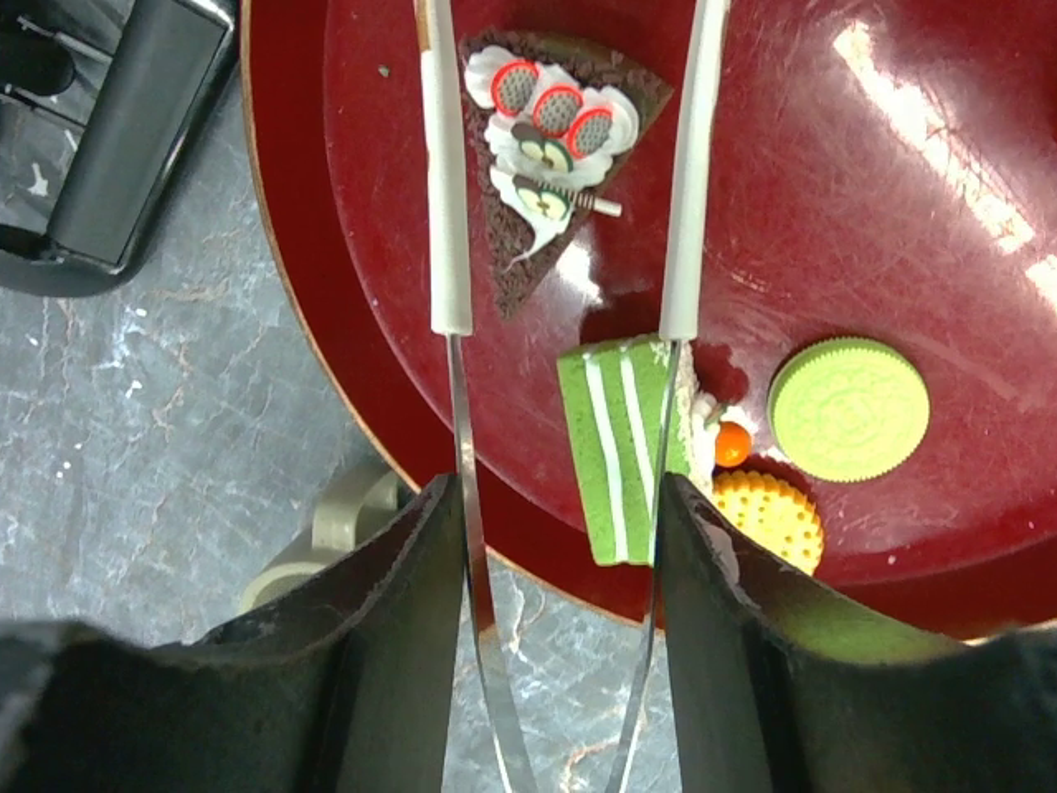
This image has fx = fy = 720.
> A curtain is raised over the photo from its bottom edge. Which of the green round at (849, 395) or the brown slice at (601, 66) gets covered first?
the green round
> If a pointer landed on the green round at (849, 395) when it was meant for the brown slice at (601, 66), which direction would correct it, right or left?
left
